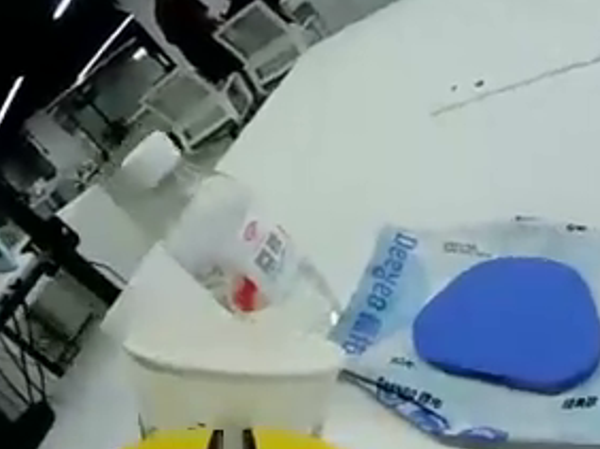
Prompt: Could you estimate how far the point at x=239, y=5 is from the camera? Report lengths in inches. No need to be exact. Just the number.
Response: 114

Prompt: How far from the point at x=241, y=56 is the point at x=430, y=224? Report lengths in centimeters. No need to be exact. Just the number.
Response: 296

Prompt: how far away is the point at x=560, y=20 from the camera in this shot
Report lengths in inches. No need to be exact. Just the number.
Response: 16

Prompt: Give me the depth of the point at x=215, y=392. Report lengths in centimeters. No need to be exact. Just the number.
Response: 13

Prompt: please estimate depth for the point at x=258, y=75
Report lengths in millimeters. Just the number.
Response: 3046

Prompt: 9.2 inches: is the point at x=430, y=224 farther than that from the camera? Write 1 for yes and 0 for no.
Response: 1

